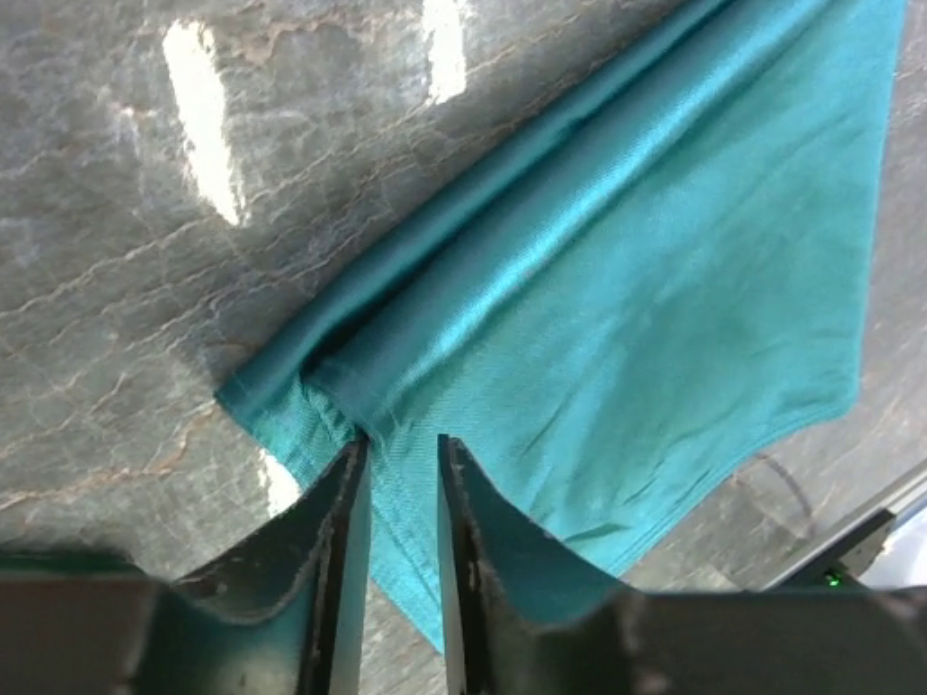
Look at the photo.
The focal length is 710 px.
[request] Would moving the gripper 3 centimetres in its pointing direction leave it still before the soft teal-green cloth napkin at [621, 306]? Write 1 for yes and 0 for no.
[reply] 1
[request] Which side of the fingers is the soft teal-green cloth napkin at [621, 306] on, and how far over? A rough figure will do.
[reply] right by 7 centimetres
